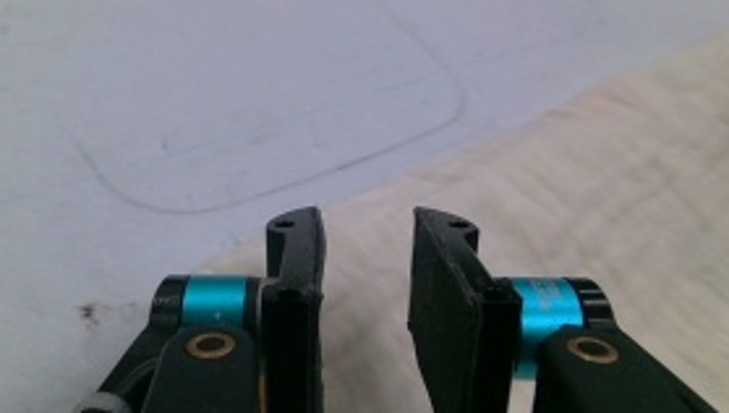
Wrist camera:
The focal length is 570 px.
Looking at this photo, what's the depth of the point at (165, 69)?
The depth is 0.190 meters.

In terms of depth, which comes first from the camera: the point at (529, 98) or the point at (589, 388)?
It looks like the point at (589, 388) is nearer.

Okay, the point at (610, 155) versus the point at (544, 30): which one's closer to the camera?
Closer: the point at (610, 155)

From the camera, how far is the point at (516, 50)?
Roughly 0.268 meters from the viewpoint.

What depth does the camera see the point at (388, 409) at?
About 0.137 meters.

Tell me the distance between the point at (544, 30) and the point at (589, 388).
Best guess: 0.256 meters.

